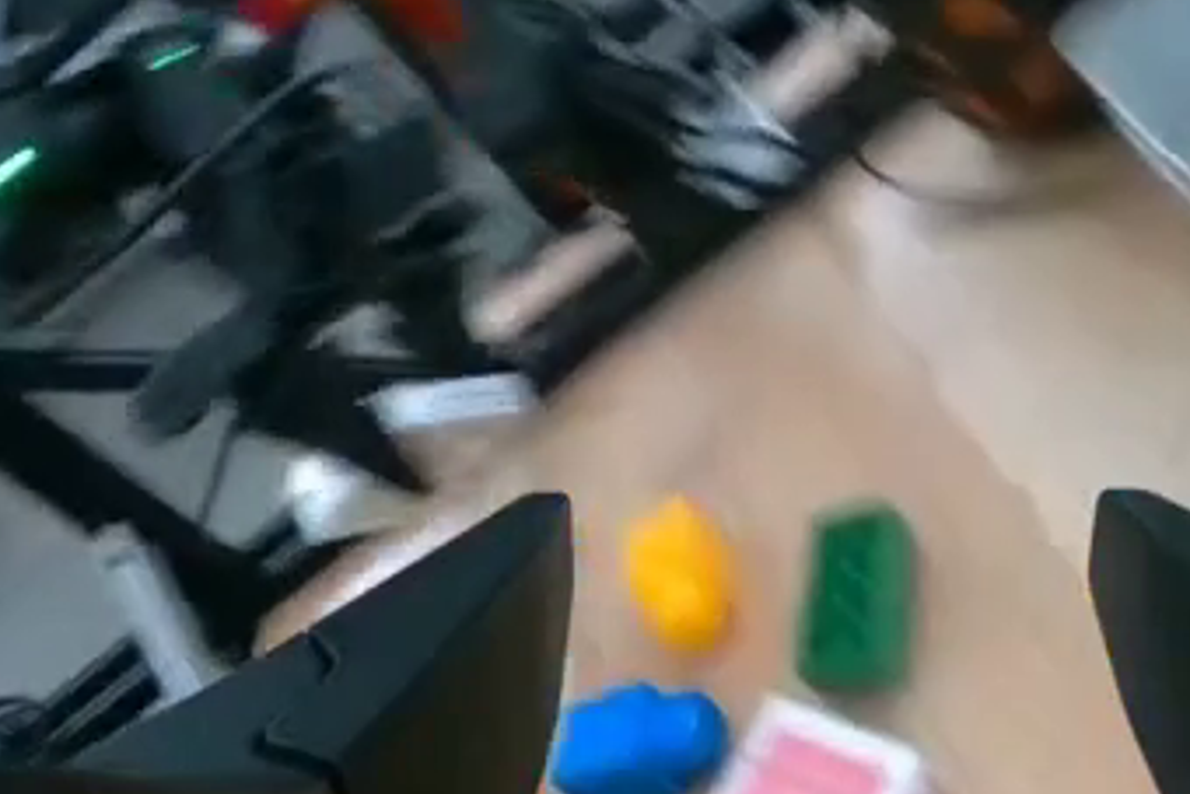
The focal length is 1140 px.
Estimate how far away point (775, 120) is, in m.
0.706
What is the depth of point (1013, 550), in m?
0.382
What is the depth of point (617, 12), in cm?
219.0
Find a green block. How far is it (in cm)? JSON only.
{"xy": [859, 613], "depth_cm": 37.9}
